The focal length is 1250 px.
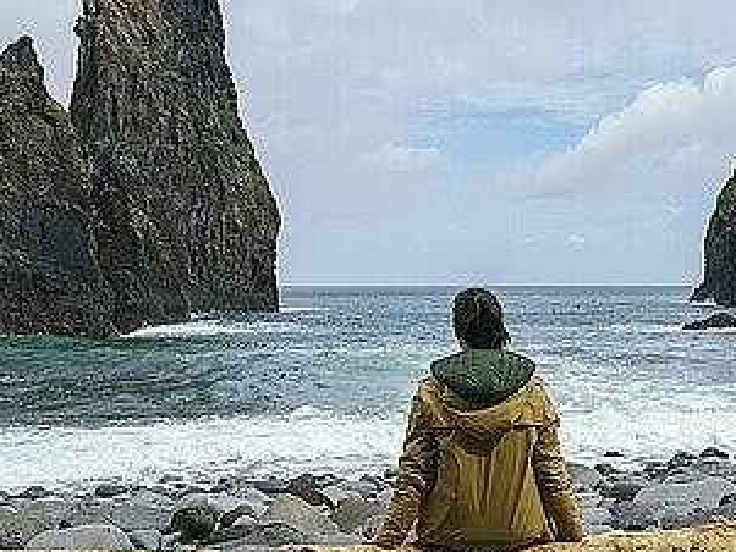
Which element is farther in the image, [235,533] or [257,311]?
[257,311]

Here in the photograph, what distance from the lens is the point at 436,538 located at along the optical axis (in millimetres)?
5555

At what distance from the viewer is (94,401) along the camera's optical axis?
22.7m

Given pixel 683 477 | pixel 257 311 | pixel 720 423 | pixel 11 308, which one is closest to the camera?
pixel 683 477

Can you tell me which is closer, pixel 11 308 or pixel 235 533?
pixel 235 533

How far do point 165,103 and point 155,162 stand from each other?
4.43m

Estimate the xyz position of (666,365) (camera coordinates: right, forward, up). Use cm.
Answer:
(684, 2833, -205)

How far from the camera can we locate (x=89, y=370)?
30.5 meters

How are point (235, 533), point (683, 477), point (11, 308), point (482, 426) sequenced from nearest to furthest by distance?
point (482, 426)
point (235, 533)
point (683, 477)
point (11, 308)

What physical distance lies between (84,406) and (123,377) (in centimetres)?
601

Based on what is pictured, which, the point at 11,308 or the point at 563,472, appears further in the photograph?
the point at 11,308

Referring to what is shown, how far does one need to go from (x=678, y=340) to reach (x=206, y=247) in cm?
4099

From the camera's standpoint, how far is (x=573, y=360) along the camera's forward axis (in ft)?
101

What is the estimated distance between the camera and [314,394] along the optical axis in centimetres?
2266

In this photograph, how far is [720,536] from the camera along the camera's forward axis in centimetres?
566

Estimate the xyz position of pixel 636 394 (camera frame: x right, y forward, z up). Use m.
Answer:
(4.68, 21.55, -2.07)

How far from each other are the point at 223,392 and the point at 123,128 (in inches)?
1830

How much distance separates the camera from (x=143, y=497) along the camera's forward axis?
39.0 ft

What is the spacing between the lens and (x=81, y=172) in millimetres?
52654

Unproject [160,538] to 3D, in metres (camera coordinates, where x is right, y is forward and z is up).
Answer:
(-1.42, 8.75, -1.80)

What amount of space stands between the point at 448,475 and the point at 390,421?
13.0 metres

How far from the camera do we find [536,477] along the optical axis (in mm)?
5491

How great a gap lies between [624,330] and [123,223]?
73.3ft
